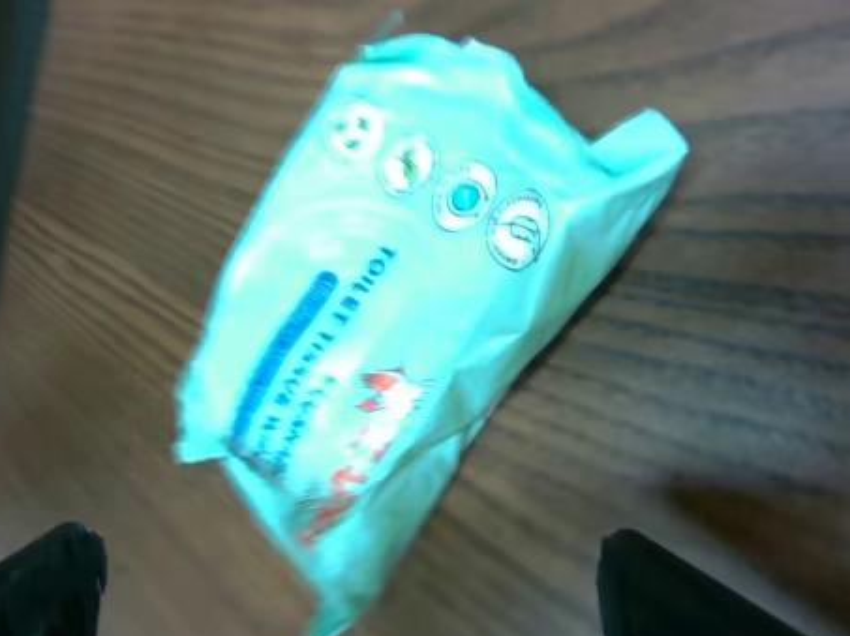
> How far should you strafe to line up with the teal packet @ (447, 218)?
Right 1.5 centimeters
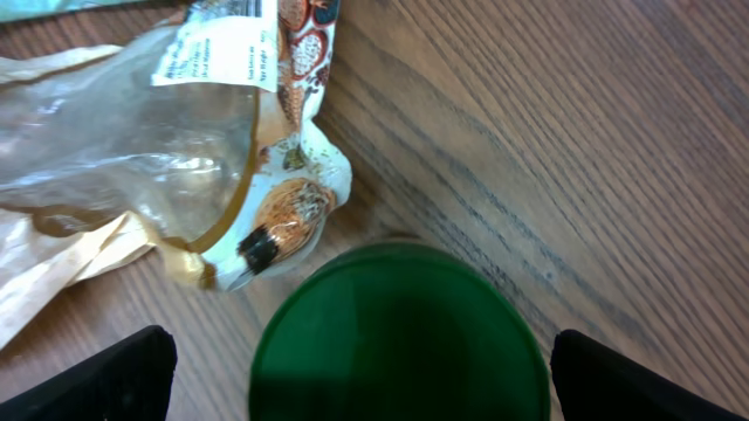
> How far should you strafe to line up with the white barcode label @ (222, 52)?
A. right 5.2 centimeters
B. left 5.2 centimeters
B
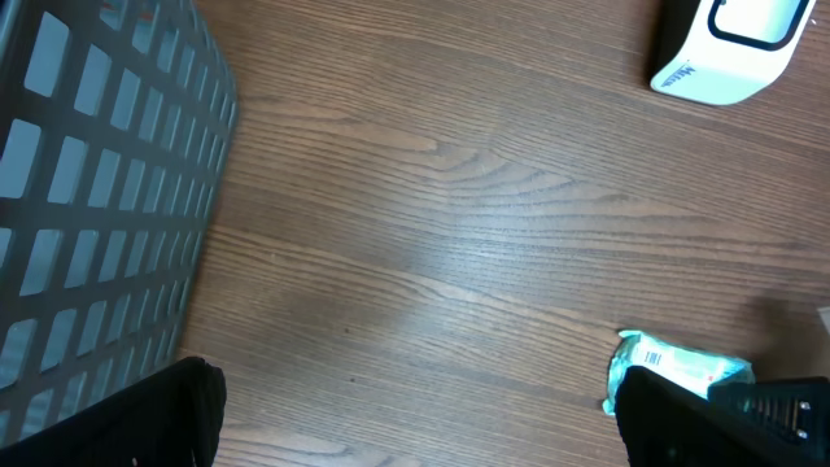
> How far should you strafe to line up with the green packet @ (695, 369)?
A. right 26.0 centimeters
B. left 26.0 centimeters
A
